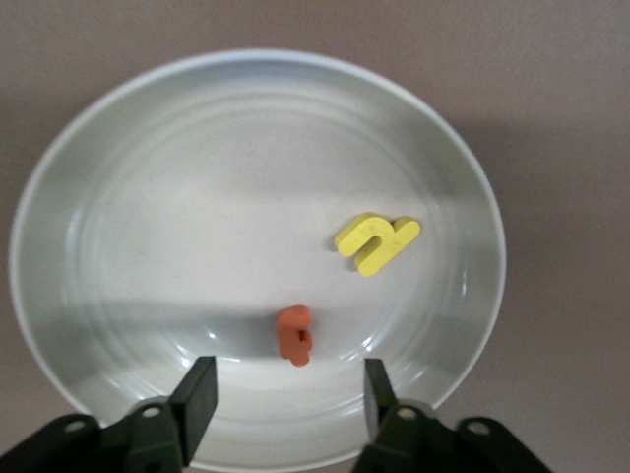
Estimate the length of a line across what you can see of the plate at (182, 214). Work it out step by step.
Real size ≈ 19.1 cm
Edges: (43, 159), (477, 356)
Apparent size = √((477 - 43)² + (356 - 159)²) = 477 px
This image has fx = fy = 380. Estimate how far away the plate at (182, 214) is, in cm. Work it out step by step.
Distance from the camera = focal length × real size / apparent size = 380 × 19.1 / 477 = 15.2 cm
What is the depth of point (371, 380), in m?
0.133
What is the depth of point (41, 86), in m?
0.139
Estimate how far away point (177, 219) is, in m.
0.160
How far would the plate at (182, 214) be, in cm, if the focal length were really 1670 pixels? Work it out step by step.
Distance from the camera = focal length × real size / apparent size = 1670 × 19.1 / 477 = 66.9 cm
